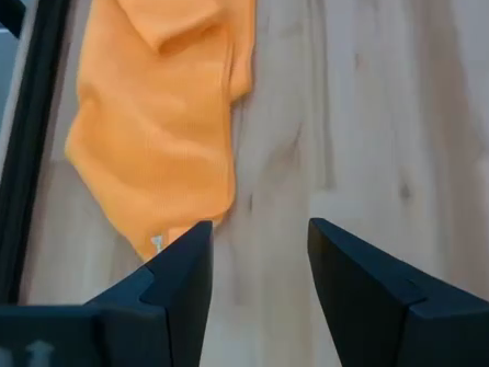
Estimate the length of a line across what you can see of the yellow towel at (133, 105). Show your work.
Actual size ≈ 12.6 cm
Opposite edges: (79, 97), (230, 120)
Size in the image = √((230 - 79)² + (120 - 97)²) = 153 px
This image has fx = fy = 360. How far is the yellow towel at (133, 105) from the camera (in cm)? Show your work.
Distance = focal length · actual size / size in the image = 360 · 12.6 / 153 = 29.6 cm
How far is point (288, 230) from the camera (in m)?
0.271
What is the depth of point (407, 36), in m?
0.305
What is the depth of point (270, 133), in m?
0.294
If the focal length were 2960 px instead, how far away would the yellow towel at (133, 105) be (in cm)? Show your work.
Distance = focal length · actual size / size in the image = 2960 · 12.6 / 153 = 243.8 cm
